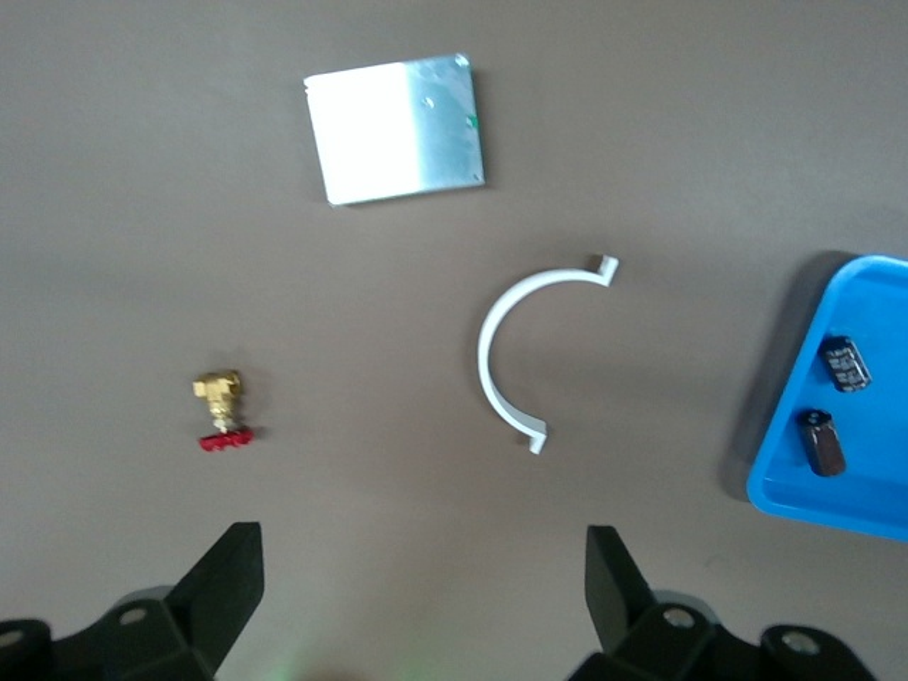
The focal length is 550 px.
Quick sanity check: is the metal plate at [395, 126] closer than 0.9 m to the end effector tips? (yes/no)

Yes

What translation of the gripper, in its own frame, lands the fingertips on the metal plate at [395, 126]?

Left: 0.041 m, up: 0.214 m, forward: 0.296 m

